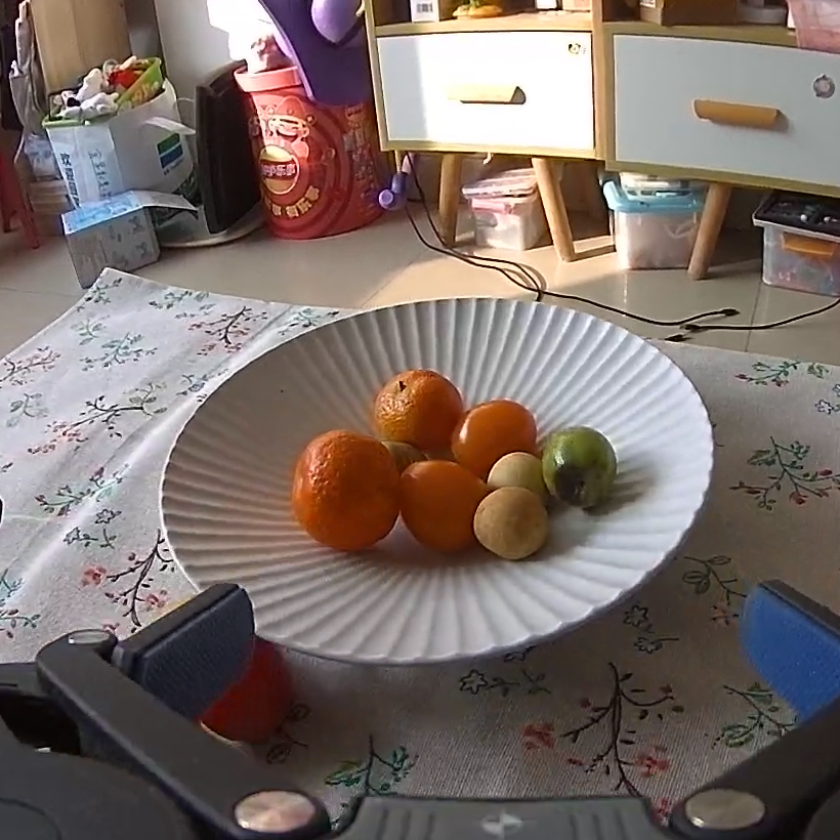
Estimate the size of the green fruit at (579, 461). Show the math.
Physical size ~ 2.7 cm
Endpoints: (579, 427), (579, 506)
Size in pixels = 506 - 427 = 79 px
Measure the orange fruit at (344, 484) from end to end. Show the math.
Physical size ~ 4.1 cm
Endpoints: (344, 431), (344, 550)
Size in pixels = 550 - 431 = 119 px
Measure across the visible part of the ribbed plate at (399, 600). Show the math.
Physical size ~ 19.7 cm
Endpoints: (162, 524), (711, 436)
Size in pixels = sqrt((711 - 162)**2 + (524 - 436)**2) = 556 px
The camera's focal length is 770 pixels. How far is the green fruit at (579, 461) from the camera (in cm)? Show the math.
Distance = focal length * physical size / size in pixels = 770 * 2.7 / 79 = 26.3 cm
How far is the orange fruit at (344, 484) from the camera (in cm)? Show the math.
Distance = focal length * physical size / size in pixels = 770 * 4.1 / 119 = 26.5 cm
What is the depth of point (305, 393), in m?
0.33
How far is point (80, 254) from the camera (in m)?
1.32
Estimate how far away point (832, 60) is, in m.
0.87
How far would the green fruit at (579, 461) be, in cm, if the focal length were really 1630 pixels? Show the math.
Distance = focal length * physical size / size in pixels = 1630 * 2.7 / 79 = 55.7 cm
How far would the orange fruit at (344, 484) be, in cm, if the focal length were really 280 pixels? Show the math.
Distance = focal length * physical size / size in pixels = 280 * 4.1 / 119 = 9.6 cm
